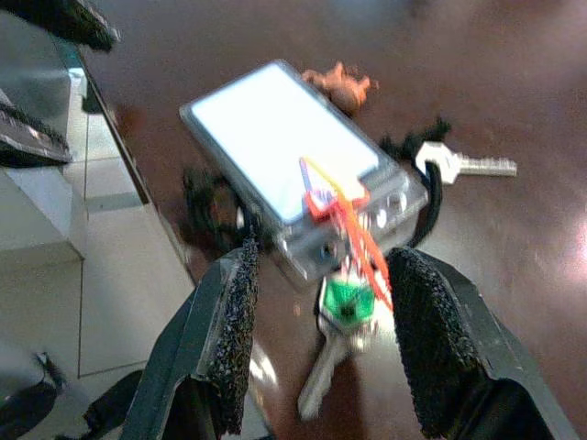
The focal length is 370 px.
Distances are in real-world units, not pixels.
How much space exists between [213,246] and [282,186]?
0.041 metres

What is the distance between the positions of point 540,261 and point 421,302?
0.372ft

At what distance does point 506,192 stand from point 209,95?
0.548 ft

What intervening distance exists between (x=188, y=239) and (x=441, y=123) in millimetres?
148

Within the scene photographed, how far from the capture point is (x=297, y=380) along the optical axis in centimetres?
13.2

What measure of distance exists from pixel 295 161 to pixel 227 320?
111mm

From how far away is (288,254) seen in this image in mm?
145

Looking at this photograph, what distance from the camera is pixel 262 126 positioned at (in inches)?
7.47

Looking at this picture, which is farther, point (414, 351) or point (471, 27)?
point (471, 27)

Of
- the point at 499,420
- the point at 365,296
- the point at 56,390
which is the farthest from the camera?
the point at 56,390

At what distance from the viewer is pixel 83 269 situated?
83.6 centimetres

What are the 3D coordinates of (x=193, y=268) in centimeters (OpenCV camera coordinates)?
(-4.2, 2.2, 15.6)

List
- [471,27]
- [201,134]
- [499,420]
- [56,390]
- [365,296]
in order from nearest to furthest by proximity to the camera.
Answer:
[499,420]
[365,296]
[201,134]
[471,27]
[56,390]

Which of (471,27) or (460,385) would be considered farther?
(471,27)

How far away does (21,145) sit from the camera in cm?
12.9

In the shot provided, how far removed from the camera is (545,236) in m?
0.172

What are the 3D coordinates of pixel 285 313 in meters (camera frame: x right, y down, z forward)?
(-0.003, 0.040, 0.149)

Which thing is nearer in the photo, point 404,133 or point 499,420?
point 499,420

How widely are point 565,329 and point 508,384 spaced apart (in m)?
0.111

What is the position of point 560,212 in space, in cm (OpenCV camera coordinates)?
(13.1, -0.1, 18.1)

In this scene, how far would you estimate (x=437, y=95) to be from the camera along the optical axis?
227 mm

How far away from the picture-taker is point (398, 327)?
0.103m

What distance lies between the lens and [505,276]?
0.160 meters
